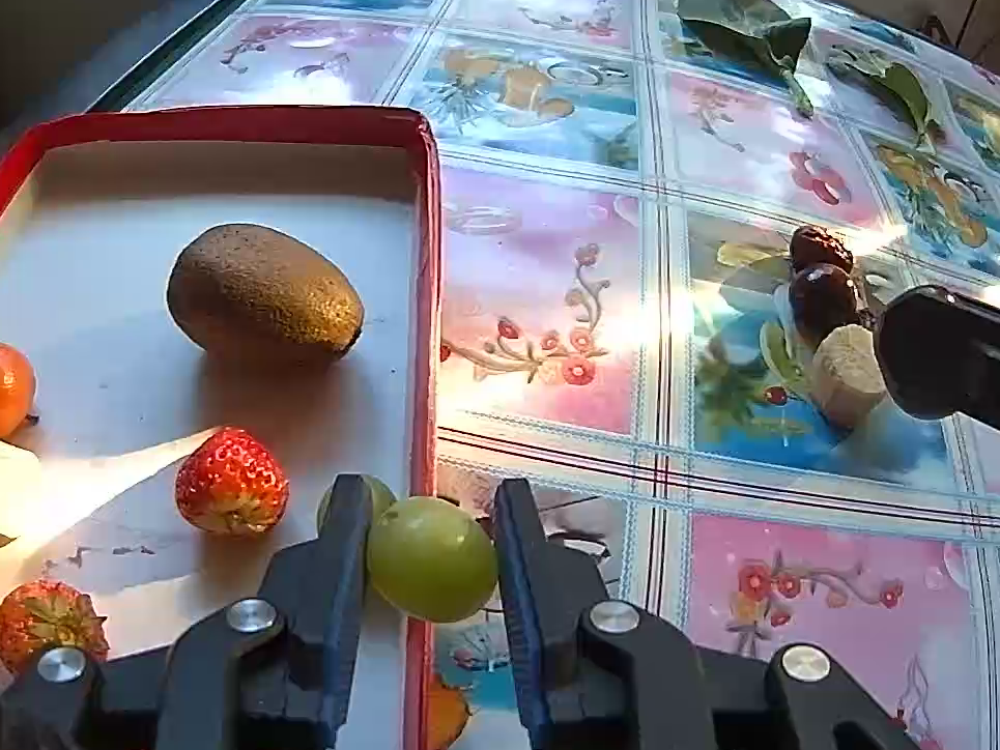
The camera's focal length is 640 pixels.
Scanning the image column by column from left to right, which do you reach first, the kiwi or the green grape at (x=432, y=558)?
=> the kiwi
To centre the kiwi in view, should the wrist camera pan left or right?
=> left
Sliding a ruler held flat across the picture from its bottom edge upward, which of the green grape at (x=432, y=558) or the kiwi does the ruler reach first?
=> the green grape
